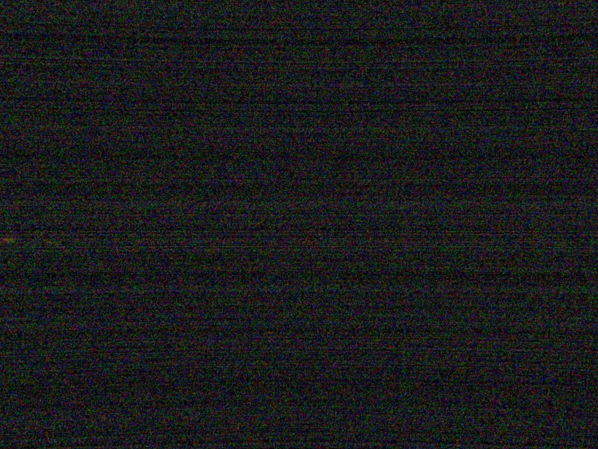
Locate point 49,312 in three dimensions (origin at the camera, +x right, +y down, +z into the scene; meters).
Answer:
(-4.02, 1.37, 9.17)

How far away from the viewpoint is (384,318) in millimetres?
8469

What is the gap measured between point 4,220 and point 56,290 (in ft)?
51.5

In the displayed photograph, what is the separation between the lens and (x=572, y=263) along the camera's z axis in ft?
36.9

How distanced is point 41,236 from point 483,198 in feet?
53.4

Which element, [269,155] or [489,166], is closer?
[489,166]

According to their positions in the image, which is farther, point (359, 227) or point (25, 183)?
point (25, 183)

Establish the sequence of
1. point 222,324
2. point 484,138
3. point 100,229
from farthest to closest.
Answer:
point 100,229 > point 484,138 > point 222,324

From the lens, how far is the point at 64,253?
813 inches

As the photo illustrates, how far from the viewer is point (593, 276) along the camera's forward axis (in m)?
11.0

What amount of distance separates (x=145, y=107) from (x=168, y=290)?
16.8 m

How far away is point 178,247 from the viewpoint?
21.3 meters

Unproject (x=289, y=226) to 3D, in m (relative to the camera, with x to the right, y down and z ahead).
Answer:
(-0.34, 0.07, 19.00)

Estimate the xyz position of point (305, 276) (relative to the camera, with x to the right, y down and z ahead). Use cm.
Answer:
(17, 128, 1433)

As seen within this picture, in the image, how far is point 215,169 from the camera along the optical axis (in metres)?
21.6

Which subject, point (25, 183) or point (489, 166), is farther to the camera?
point (25, 183)

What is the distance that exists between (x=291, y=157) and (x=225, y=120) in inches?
202

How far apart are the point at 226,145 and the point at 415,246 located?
10.6 metres

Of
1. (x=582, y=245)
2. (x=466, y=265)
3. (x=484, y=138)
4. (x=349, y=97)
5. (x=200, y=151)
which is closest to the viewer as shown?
(x=466, y=265)

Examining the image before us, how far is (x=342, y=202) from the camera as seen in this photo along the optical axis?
1780 cm

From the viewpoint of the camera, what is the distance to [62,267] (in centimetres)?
1758

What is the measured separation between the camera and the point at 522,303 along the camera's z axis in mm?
9862

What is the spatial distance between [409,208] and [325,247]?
301 centimetres
